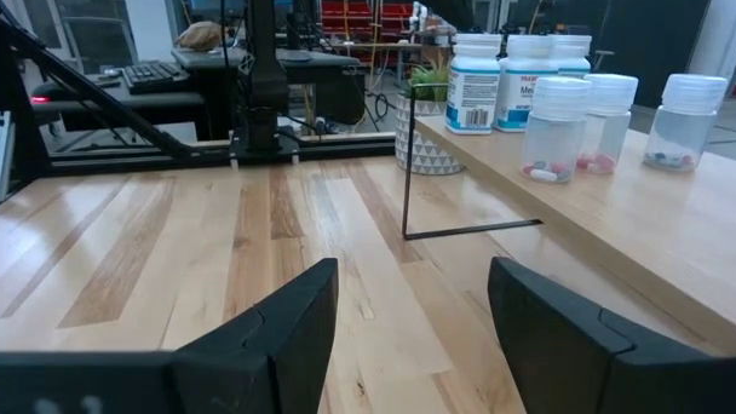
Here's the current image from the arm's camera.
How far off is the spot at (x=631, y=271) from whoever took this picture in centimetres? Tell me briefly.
Somewhere near 16.8 centimetres.

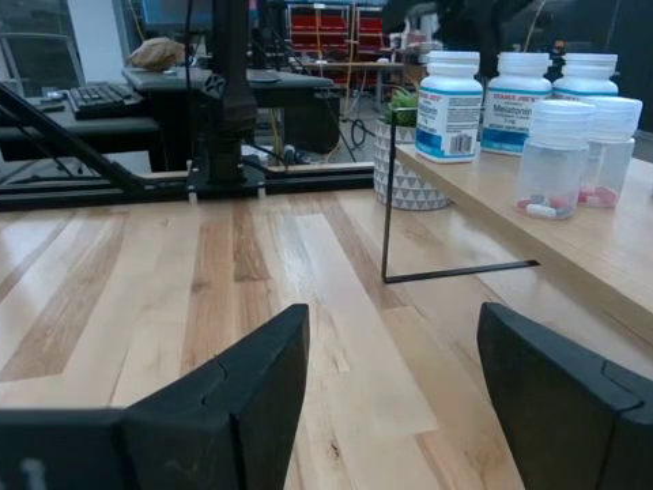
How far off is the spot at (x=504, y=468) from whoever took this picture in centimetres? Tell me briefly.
Somewhere near 26.3 centimetres.

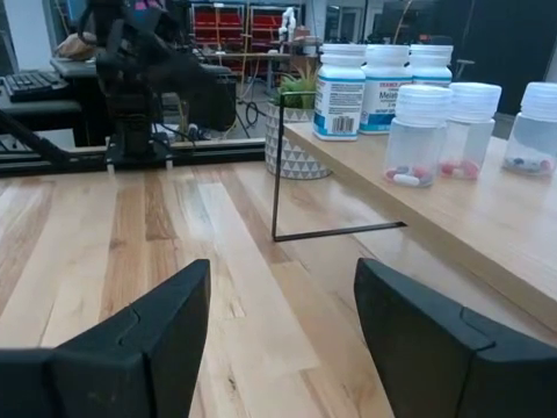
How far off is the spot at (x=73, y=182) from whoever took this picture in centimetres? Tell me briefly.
Somewhere near 62.2 centimetres.

